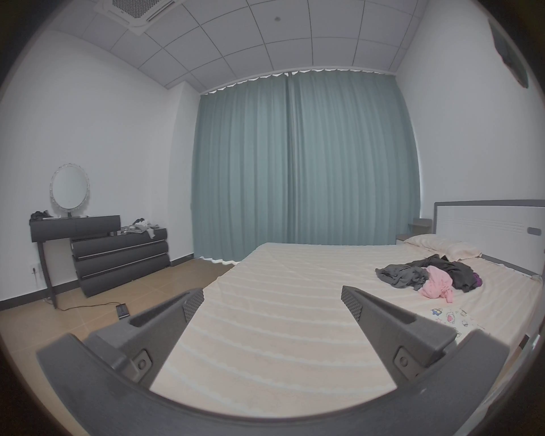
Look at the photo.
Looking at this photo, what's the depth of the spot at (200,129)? roughly 2073 millimeters
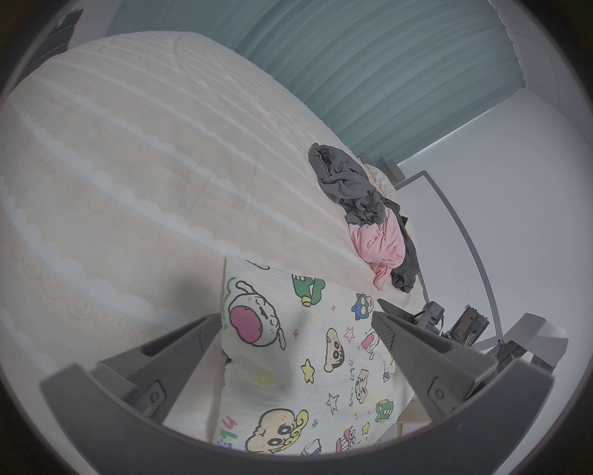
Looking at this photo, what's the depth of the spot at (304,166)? roughly 357 millimeters
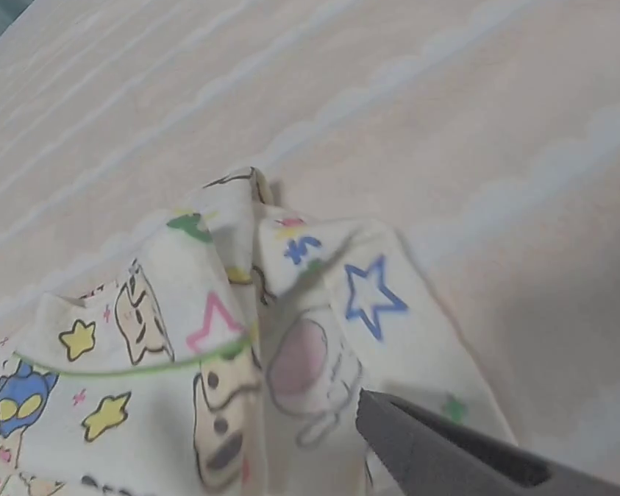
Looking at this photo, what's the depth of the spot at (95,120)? roughly 271 millimeters
